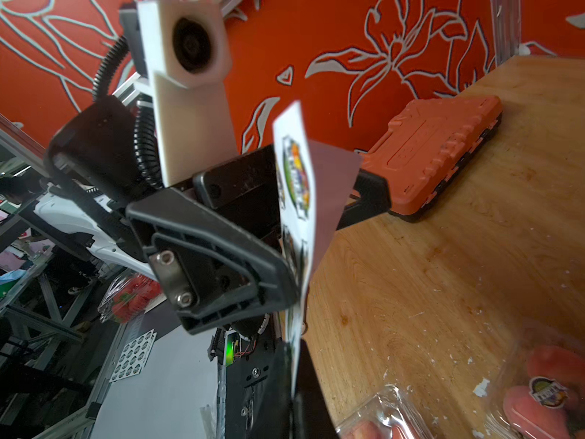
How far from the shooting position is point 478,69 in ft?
2.051

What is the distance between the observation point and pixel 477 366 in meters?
0.274

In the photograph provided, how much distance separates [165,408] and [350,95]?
0.750 m

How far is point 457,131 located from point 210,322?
0.494 m

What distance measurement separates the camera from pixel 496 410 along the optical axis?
9.72 inches

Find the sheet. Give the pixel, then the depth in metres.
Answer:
(295, 172), 0.084 metres

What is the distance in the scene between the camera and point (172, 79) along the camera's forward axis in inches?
4.76

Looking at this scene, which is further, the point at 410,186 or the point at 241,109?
the point at 241,109

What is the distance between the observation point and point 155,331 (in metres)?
0.672

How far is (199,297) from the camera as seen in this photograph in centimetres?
12.1

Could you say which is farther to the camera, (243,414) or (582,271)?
(243,414)

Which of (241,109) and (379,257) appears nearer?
(379,257)

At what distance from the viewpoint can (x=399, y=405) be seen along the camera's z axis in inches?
9.52

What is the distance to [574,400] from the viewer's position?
0.664ft

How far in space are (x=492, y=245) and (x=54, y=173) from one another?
0.478 m

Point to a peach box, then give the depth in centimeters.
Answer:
[557, 384], 20.9 centimeters

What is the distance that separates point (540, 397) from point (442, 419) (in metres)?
0.093

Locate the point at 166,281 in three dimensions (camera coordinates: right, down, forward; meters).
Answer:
(-0.061, 0.028, 0.119)

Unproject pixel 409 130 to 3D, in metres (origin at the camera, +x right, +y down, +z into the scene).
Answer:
(0.245, -0.176, 0.513)
